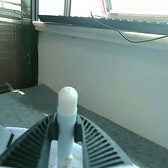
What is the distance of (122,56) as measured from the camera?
18.02 inches

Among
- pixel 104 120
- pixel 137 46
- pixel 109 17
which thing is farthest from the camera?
pixel 109 17

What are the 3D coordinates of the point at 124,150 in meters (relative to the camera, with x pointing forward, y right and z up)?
(0.415, 0.099, -0.162)

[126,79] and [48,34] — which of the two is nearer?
[126,79]

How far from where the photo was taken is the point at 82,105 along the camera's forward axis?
0.60 m

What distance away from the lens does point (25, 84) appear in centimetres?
71.3

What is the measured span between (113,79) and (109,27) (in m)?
0.15

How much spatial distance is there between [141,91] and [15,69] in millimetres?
480

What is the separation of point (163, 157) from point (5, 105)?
483 mm

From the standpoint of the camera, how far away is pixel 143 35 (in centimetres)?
37.2

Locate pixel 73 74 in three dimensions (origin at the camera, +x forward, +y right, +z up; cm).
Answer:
(59.1, -3.6, 3.5)

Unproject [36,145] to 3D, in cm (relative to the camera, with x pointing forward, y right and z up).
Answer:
(9.2, -2.6, -3.4)

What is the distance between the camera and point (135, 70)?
0.45 metres

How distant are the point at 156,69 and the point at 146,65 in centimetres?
2.5

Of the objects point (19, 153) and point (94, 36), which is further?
point (94, 36)

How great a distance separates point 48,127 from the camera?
10.8 centimetres

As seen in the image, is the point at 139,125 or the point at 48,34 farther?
the point at 48,34

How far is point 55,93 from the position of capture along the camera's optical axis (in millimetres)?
684

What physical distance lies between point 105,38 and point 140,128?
0.27 metres

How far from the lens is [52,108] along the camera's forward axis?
56.7 centimetres

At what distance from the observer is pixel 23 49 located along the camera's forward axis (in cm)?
66.1

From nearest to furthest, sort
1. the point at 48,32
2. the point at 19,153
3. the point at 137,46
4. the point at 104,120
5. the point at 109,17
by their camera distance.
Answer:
the point at 19,153, the point at 137,46, the point at 104,120, the point at 48,32, the point at 109,17

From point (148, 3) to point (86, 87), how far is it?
0.47m
